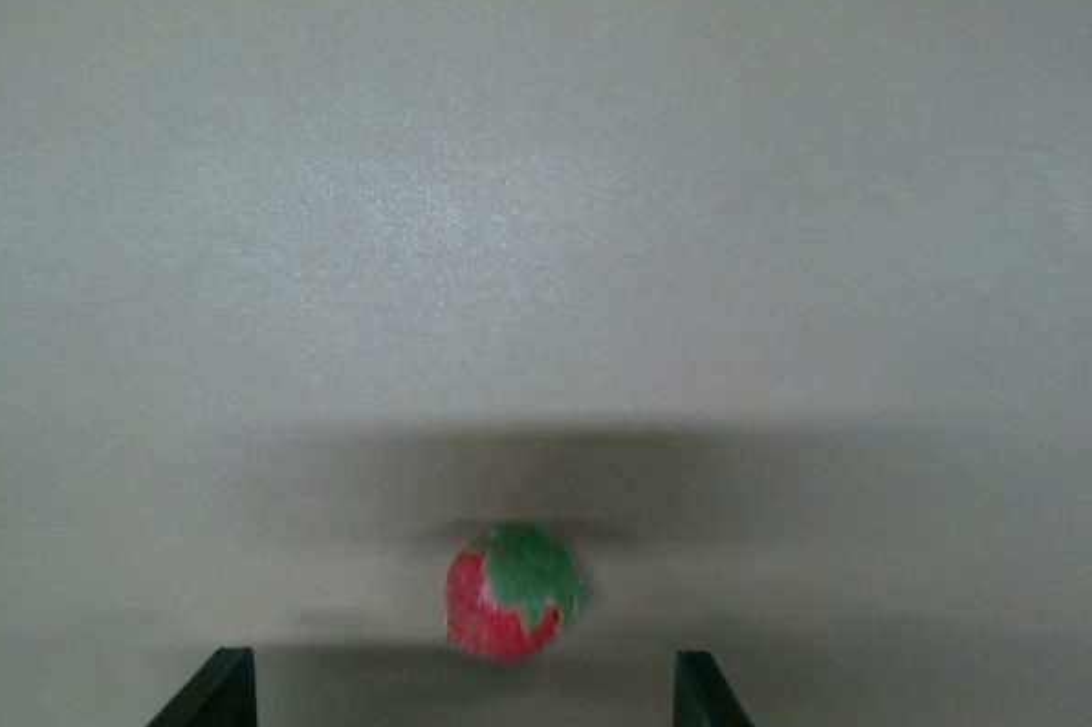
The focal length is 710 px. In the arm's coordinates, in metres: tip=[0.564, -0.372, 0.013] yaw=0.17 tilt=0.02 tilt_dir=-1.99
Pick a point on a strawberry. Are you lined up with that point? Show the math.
Strawberry: pixel (515, 590)
Where the gripper would land: (466, 666)
Gap right in the picture ≈ 0.011 m
Gap up in the picture ≈ 0.019 m
Picture right, in the arm's axes = (cos(yaw), sin(yaw)) = (cos(0.17), sin(0.17)) = (0.986, 0.169)
Picture up, in the arm's axes = (-sin(yaw), cos(yaw)) = (-0.169, 0.986)
Move = gap right · picture right + gap up · picture up = 0.011 · (0.986, 0.169) + 0.019 · (-0.169, 0.986) = (0.008, 0.021) m
New position = tip + move = (0.564, -0.372) + (0.008, 0.021) = (0.572, -0.351) m
Distance to move = √(0.008² + 0.021²) = 0.022 m
Lined up (within 0.02 m)? 0.022 ≥ 0.02, so no
